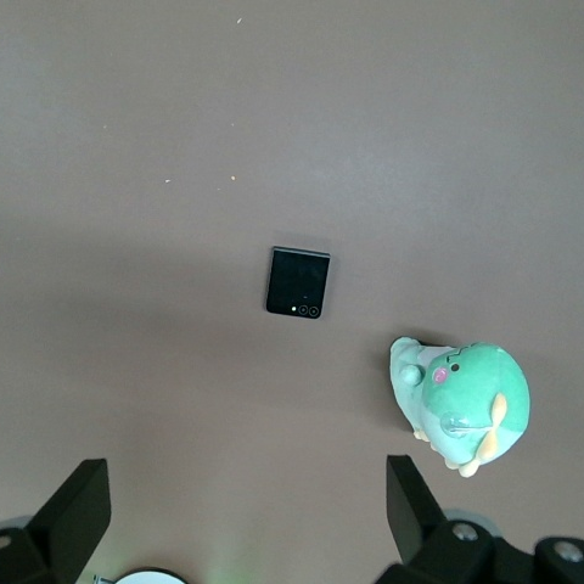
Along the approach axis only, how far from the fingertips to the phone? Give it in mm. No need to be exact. ~437 millimetres
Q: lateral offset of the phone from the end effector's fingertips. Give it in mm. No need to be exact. right: 40 millimetres
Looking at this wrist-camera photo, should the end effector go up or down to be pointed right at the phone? up
